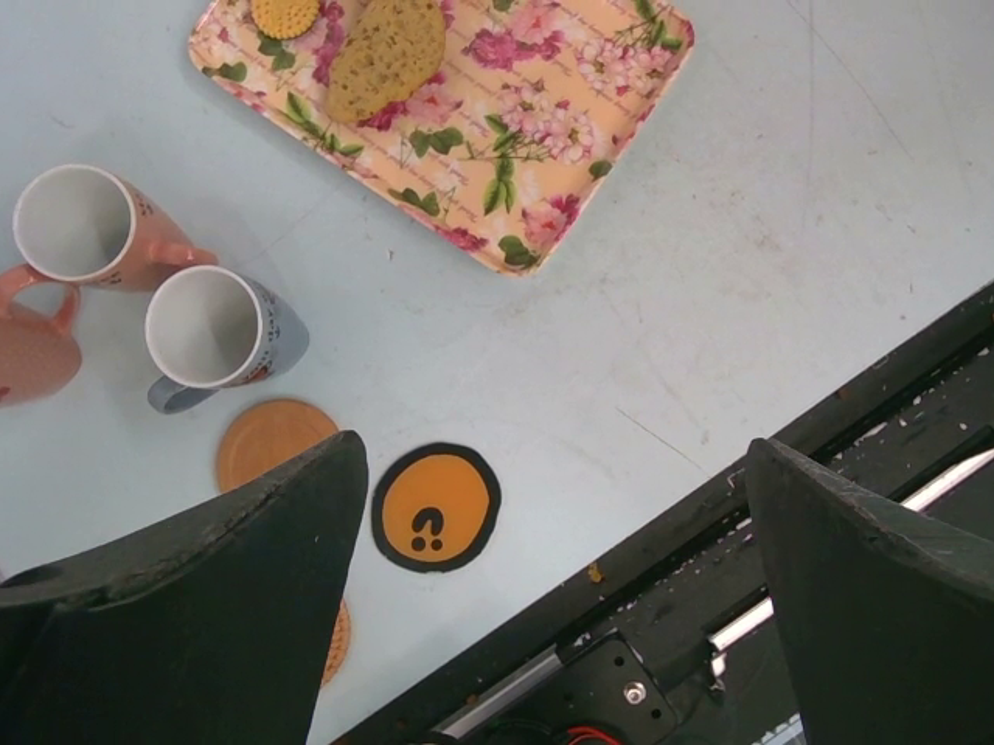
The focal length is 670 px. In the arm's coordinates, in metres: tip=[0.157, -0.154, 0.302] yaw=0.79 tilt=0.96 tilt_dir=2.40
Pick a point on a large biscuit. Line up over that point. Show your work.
Large biscuit: at (389, 61)
Spot straight below the gripper: (578, 436)
Offset right in the image: about -0.123 m
Offset up in the image: about 0.246 m
Image right, in the arm's axes = (cos(yaw), sin(yaw)) = (cos(0.79), sin(0.79)) = (0.704, 0.710)
Image up, in the arm's axes = (-sin(yaw), cos(yaw)) = (-0.710, 0.704)
Move = offset right * image right + offset up * image up = -0.123 * (0.704, 0.710) + 0.246 * (-0.710, 0.704) = (-0.261, 0.086) m
Goal = tip + move = (0.157, -0.154) + (-0.261, 0.086) = (-0.104, -0.068) m
Length of the move = sqrt((-0.261)^2 + 0.086^2) = 0.275 m
Lined up to begin with (within 0.02 m)? 0.275 >= 0.02, so no
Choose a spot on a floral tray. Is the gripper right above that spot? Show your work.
Floral tray: at (490, 154)
Spot straight below the gripper: (578, 436)
Offset right in the image: about -0.059 m
Offset up in the image: about 0.190 m
Image right, in the arm's axes = (cos(yaw), sin(yaw)) = (cos(0.79), sin(0.79)) = (0.704, 0.710)
Image up, in the arm's axes = (-sin(yaw), cos(yaw)) = (-0.710, 0.704)
Move = offset right * image right + offset up * image up = -0.059 * (0.704, 0.710) + 0.190 * (-0.710, 0.704) = (-0.176, 0.092) m
Goal = tip + move = (0.157, -0.154) + (-0.176, 0.092) = (-0.019, -0.062) m
Length of the move = sqrt((-0.176)^2 + 0.092^2) = 0.199 m
Lined up (within 0.02 m)? 0.199 >= 0.02, so no
